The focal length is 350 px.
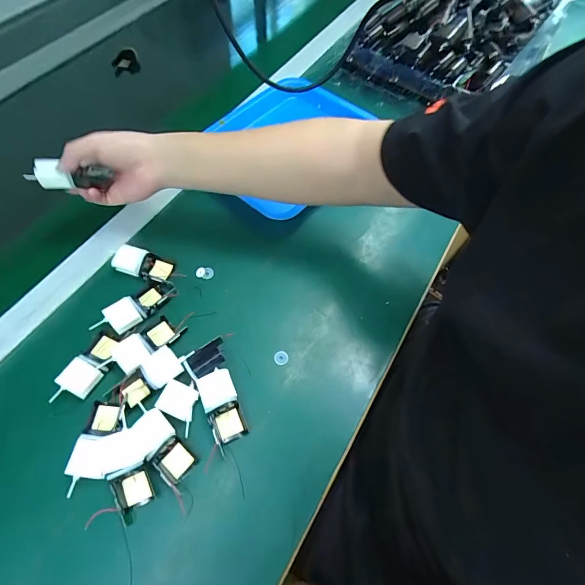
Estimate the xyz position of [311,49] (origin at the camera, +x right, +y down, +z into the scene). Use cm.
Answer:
(3.9, -51.0, 74.3)

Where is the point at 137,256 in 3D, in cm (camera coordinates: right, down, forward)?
(-20.9, -4.8, 47.7)

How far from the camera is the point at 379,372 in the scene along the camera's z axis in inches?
16.81

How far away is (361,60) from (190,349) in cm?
60.7

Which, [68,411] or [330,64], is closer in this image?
[68,411]

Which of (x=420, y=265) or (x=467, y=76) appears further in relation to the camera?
(x=467, y=76)

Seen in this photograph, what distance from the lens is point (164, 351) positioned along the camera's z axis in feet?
1.37

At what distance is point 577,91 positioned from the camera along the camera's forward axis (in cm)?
22.0

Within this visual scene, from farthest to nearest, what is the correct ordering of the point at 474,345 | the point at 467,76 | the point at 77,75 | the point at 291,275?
1. the point at 77,75
2. the point at 467,76
3. the point at 291,275
4. the point at 474,345

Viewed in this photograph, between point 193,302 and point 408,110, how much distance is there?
20.97 inches

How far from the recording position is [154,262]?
484 millimetres

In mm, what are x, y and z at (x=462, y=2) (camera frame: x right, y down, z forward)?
(313, -534, 651)

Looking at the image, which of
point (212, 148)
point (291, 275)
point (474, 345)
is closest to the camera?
point (474, 345)

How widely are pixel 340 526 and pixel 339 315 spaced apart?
0.25 metres

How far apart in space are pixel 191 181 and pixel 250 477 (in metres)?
0.35

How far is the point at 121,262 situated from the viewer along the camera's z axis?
1.552 ft

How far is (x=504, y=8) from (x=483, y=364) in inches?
29.16

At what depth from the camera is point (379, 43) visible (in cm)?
65.1

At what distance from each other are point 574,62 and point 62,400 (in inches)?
21.21

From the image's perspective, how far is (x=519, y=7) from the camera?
0.67 metres

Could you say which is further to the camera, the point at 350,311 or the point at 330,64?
the point at 330,64

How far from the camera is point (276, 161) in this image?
1.353ft

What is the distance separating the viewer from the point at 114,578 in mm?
328
